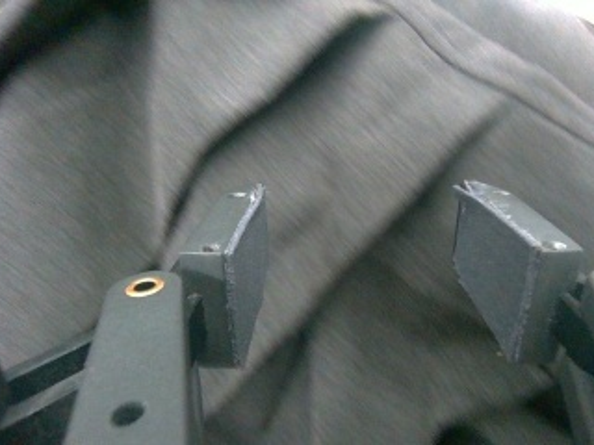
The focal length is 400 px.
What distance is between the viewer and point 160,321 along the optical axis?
2.71 inches

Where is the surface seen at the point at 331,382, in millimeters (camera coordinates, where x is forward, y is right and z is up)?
(160, 14, -64)

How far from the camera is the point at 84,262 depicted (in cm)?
17.8

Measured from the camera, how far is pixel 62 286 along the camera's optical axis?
17.8 cm

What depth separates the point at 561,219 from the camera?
129mm

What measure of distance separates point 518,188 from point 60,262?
0.603 feet

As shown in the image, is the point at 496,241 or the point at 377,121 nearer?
the point at 496,241

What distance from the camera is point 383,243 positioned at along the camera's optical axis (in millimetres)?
158

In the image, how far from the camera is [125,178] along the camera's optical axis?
0.172 m

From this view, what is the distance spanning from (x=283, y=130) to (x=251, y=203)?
66mm

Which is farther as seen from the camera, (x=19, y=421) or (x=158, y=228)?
(x=158, y=228)

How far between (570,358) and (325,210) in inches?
4.05

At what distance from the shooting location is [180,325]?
6.8 centimetres

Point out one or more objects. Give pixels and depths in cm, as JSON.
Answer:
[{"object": "cloth", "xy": [359, 139], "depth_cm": 15.6}]

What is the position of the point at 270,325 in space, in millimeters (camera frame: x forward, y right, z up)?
(159, -10, -40)

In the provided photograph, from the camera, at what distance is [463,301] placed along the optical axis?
150mm

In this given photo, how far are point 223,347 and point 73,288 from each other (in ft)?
0.392

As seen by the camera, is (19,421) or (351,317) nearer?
(19,421)
